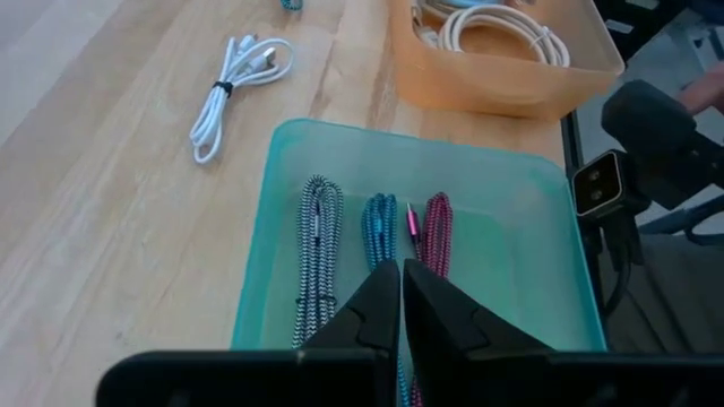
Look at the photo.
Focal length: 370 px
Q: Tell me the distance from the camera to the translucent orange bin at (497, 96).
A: 0.317 metres
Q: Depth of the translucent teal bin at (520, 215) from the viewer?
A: 0.289 metres
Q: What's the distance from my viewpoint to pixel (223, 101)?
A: 0.274 metres
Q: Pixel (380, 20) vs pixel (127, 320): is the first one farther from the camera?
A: yes
